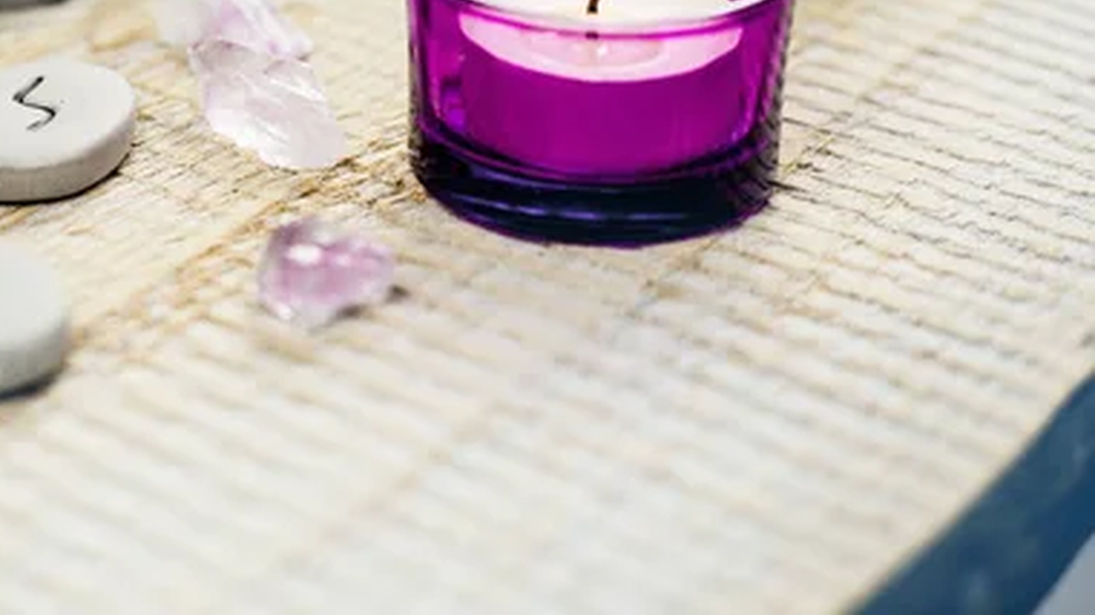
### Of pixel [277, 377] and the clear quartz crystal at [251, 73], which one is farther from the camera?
the clear quartz crystal at [251, 73]

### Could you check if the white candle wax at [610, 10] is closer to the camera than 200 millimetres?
no

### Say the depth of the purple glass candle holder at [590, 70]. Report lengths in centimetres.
40.7 centimetres

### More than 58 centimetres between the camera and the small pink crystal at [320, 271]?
no

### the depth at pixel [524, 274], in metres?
0.414 metres

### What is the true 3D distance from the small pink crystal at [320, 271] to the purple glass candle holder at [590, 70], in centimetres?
4.5 centimetres

